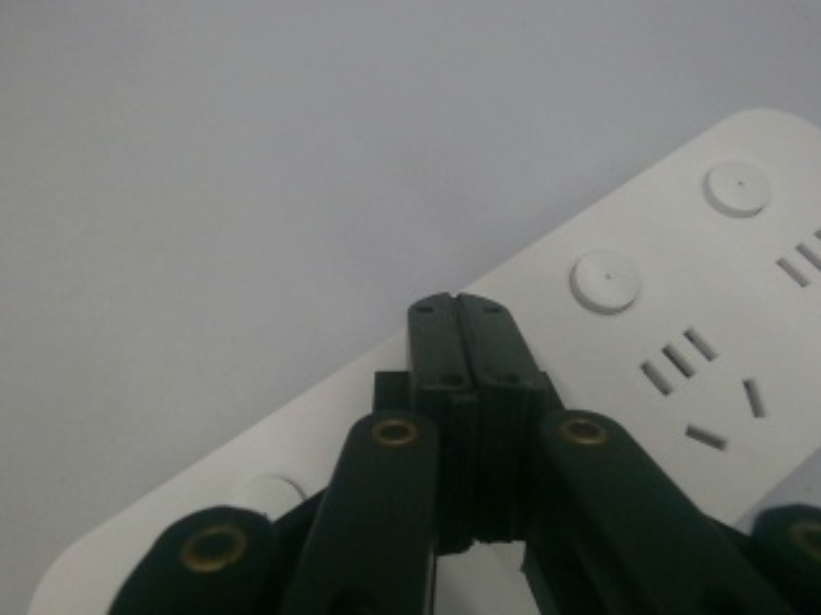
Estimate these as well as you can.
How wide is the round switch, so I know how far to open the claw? about 15 mm
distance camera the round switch about 121 mm
